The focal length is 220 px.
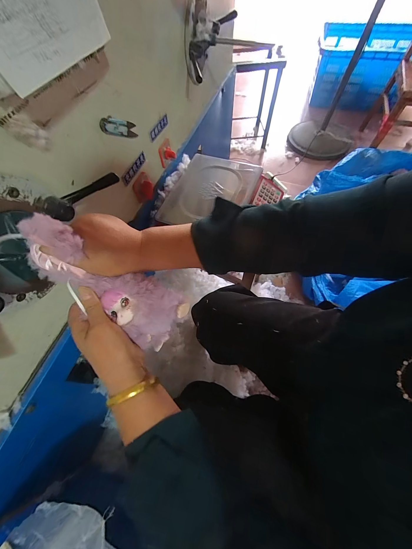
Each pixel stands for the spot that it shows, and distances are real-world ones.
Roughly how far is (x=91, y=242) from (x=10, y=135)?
0.593 feet

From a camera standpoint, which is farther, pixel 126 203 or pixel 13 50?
pixel 126 203

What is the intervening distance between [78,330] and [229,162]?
24.74 inches

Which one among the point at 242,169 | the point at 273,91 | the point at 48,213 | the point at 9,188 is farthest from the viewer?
the point at 273,91

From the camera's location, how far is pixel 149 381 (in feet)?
0.850

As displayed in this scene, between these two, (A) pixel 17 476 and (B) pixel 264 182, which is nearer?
(A) pixel 17 476

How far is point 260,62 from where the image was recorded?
1.123 meters

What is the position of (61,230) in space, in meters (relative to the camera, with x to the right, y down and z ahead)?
(-0.146, -0.044, 0.222)

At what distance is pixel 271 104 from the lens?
1415 millimetres

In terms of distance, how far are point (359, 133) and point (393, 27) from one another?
2.657 feet

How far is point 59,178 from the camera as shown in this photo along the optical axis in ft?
1.181

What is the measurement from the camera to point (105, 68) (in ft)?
1.221

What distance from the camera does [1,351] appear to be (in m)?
0.350

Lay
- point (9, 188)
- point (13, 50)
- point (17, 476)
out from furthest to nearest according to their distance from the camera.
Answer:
point (17, 476)
point (9, 188)
point (13, 50)

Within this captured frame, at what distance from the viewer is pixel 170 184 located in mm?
647

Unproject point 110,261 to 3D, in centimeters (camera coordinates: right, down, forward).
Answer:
(-11.3, -1.5, 26.0)

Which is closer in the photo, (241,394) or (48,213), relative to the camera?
(48,213)

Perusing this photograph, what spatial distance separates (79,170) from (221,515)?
1.676 feet

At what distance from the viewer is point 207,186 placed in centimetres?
64.0

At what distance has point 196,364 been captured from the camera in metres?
0.699

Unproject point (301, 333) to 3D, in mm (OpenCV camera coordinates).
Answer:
(181, 111, 416)

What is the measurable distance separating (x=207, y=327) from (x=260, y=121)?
1681 mm

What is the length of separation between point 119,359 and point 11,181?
0.877 feet
